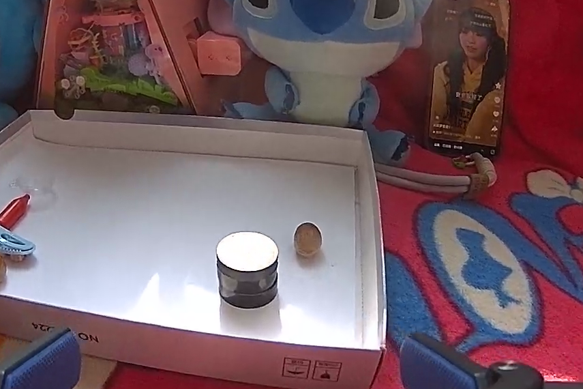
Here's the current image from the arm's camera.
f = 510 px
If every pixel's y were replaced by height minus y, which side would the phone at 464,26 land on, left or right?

Right

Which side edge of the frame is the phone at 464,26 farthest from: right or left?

Left

